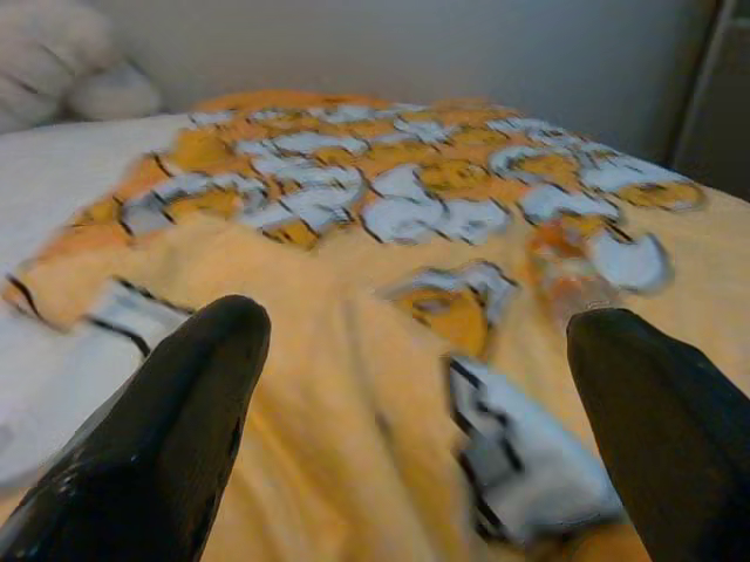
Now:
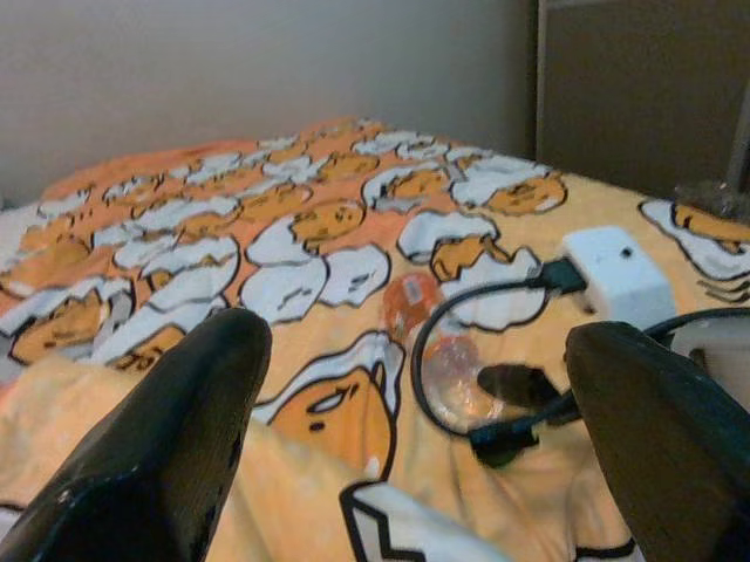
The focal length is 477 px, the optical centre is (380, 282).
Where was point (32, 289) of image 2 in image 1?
[180, 171]
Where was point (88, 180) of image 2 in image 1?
[234, 103]
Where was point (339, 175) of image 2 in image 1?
[466, 141]
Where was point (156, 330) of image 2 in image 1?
[284, 219]
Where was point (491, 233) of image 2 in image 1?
[612, 215]
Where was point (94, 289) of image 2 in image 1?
[232, 182]
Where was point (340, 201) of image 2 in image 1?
[465, 162]
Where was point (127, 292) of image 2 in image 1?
[260, 189]
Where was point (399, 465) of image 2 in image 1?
[492, 364]
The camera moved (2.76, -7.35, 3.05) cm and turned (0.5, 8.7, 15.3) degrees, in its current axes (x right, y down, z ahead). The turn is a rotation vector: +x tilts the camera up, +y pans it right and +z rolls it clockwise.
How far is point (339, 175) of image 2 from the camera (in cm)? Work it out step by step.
Same point in image 1: (466, 141)
Lens distortion: small
With the camera's turn undone = (466, 141) rotated by (-0.5, -8.7, -15.3) degrees = (354, 139)
Shift in y = 139 − 175 = -36 px
Pixels from centre = 139 − 282 = -143 px
Depth = (focal length × move down − pixels from centre × move ahead) / shift = (477 × (-7.35) − (-143) × 3.05) / (-36) = (-3505.95 − (-436.15)) / (-36) = -3069.8 / (-36) = 85.3 cm
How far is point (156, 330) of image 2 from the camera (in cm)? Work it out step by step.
Same point in image 1: (284, 219)
Lens distortion: small
With the camera's turn undone = (284, 219) rotated by (-0.5, -8.7, -15.3) degrees = (193, 259)
Shift in y = 259 − 330 = -71 px
Pixels from centre = 259 − 282 = -23 px
Depth = (focal length × move down − pixels from centre × move ahead) / shift = (477 × (-7.35) − (-23) × 3.05) / (-71) = (-3505.95 − (-70.15)) / (-71) = -3435.8 / (-71) = 48.4 cm
